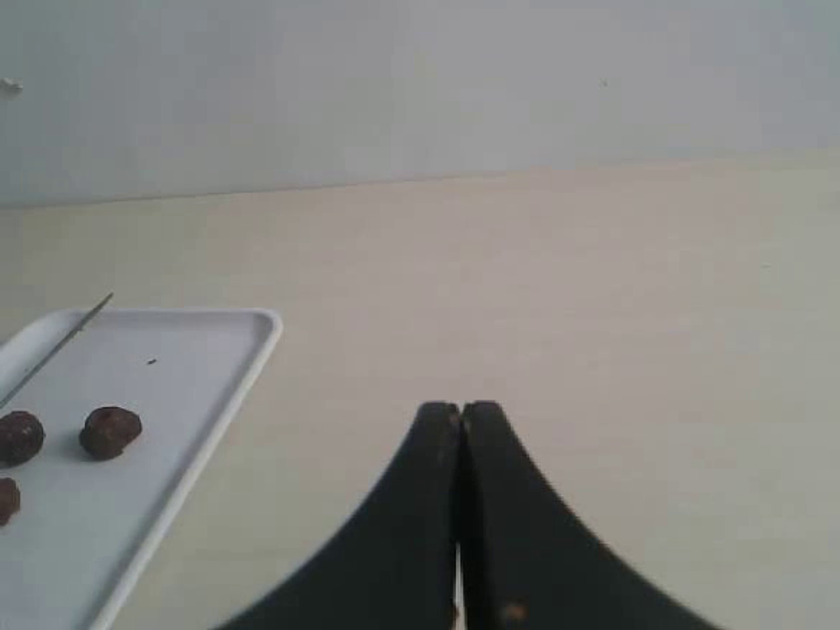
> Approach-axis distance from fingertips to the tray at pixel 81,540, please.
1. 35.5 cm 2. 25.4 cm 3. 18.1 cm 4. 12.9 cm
3
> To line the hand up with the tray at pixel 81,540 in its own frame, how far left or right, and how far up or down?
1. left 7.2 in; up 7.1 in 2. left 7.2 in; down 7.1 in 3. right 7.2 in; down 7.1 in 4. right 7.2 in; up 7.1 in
2
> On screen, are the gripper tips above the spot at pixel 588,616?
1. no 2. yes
2
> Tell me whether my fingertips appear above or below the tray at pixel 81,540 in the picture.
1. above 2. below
1
